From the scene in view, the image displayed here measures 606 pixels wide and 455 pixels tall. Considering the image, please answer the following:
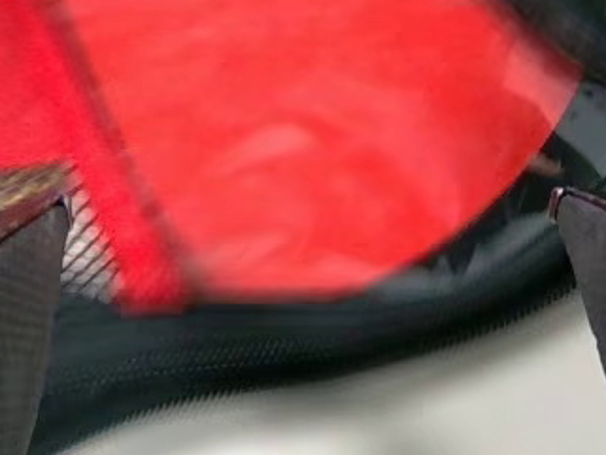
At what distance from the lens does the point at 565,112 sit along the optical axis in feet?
0.588

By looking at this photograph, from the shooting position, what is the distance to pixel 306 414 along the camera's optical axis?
175 mm

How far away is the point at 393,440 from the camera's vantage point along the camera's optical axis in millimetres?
173

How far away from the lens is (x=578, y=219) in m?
0.104

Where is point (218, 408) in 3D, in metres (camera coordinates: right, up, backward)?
(-0.020, -0.042, -0.175)

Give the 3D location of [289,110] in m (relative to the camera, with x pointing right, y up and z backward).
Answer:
(-0.003, 0.029, -0.181)

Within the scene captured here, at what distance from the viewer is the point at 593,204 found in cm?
9.9

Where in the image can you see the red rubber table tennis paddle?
[261, 40]

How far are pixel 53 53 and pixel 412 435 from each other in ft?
0.416

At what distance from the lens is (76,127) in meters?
0.177

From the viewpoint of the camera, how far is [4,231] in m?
0.080

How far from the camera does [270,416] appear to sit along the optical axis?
0.175 m

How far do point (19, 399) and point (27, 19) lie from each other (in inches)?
5.29
